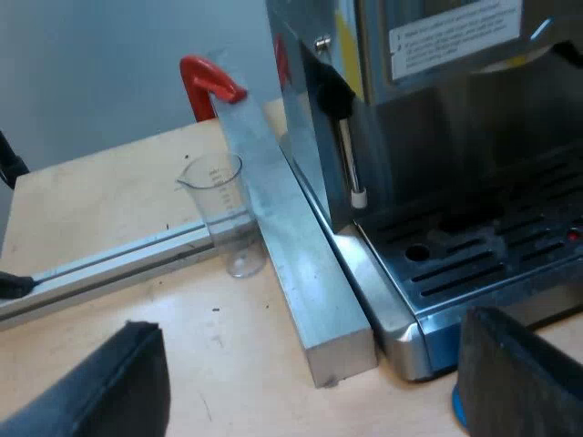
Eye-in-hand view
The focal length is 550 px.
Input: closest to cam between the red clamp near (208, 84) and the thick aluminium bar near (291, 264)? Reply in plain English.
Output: When the red clamp near (208, 84) and the thick aluminium bar near (291, 264) are compared by distance to the camera, the closer is the thick aluminium bar.
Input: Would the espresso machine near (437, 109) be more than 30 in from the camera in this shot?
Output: nope
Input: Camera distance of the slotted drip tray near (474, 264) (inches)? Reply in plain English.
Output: The z-distance from the camera to the slotted drip tray near (474, 264) is 16.3 in.
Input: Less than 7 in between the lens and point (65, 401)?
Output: yep
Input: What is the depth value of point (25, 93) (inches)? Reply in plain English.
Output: The photo places point (25, 93) at a depth of 40.8 in.
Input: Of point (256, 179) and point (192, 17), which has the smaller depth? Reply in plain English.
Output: Between point (256, 179) and point (192, 17), the one closer to the camera is point (256, 179).
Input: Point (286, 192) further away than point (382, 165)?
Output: yep
